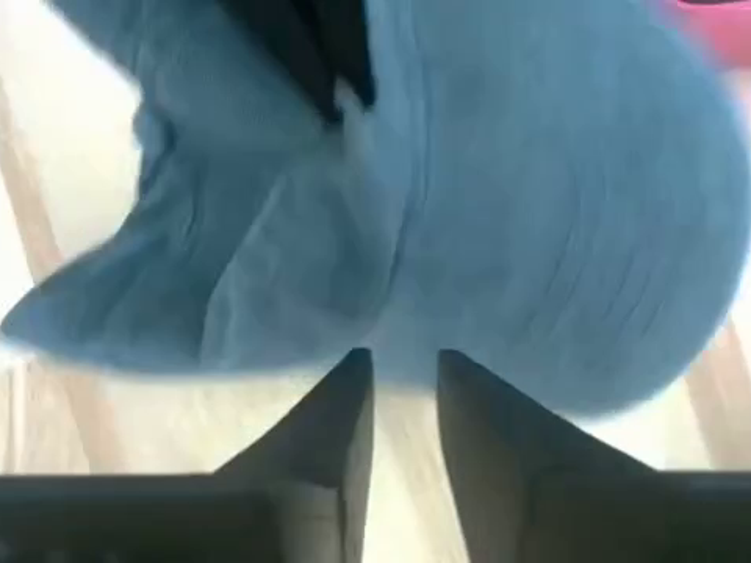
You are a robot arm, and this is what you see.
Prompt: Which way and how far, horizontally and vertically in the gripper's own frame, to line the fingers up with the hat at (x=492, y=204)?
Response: right 0.020 meters / up 0.032 meters

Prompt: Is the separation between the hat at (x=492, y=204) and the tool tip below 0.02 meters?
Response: no

